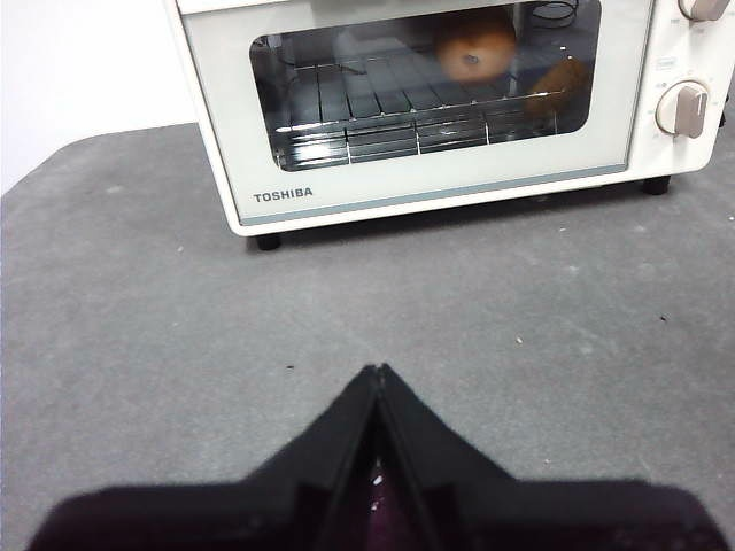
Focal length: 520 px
Depth to the point at (552, 363), please. That's 0.286 m.
Does the point at (124, 137) fall at a range of less than 1 m from the camera? True or false? true
Give me the depth of the point at (446, 429). 0.095 m, roughly.
From the camera, how far is the point at (384, 225)? The camera is 0.436 m from the point at (384, 225).
Find the depth of the point at (199, 203). Its depth is about 0.515 m.
Relative to the camera, is the point at (211, 160) farther off than the point at (461, 455)? True or false? true
